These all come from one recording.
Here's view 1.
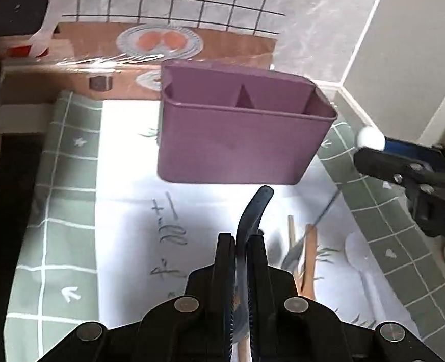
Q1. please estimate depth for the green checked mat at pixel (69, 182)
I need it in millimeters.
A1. 306 mm

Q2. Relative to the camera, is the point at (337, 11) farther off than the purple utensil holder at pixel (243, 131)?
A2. Yes

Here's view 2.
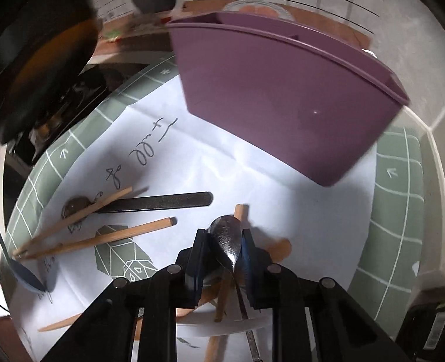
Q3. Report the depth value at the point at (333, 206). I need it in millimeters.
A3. 135 mm

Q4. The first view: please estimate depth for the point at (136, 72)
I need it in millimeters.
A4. 402 mm

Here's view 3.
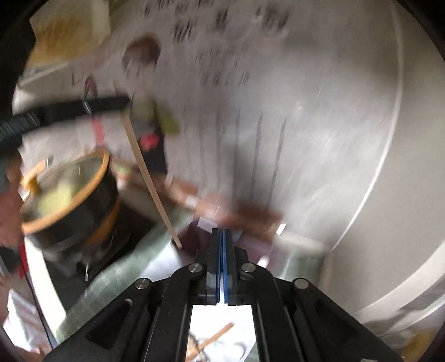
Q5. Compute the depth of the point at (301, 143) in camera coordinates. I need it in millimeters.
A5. 254 mm

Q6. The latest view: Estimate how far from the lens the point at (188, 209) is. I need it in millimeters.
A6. 494 mm

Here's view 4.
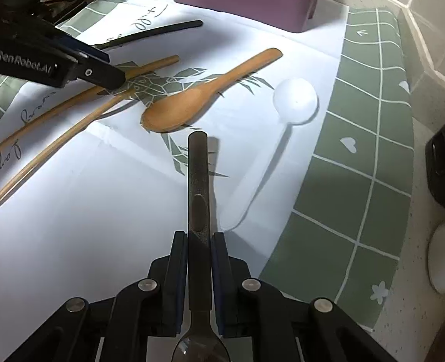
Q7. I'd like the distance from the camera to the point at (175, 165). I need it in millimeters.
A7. 148 mm

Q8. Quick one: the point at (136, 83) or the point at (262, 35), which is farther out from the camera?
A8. The point at (262, 35)

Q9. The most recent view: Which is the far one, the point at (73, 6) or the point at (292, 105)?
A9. The point at (73, 6)

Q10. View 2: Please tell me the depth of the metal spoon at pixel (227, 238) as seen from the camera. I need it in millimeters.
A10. 113 mm

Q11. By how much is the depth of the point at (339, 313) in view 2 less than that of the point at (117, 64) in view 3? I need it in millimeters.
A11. 292 mm

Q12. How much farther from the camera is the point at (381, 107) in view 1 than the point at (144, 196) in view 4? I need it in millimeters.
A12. 285 mm

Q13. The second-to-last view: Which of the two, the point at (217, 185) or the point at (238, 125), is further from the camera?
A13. The point at (217, 185)

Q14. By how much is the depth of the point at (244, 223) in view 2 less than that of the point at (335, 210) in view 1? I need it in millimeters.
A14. 244 mm

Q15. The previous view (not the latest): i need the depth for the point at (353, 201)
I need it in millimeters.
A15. 249 mm

